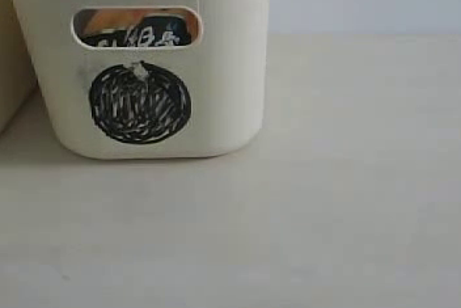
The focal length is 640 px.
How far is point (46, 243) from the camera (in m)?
0.40
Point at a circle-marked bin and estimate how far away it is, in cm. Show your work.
Position in the image: (176, 101)
Edge pixels: (24, 33), (266, 33)
Span in pixels = 266 − 24 = 242 px
Actual span ≈ 15.7 cm
Distance from the camera = focal length × actual span ÷ span in pixels = 640 × 15.7 ÷ 242 = 41.5 cm
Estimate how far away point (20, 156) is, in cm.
48.1
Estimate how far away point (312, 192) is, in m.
0.45
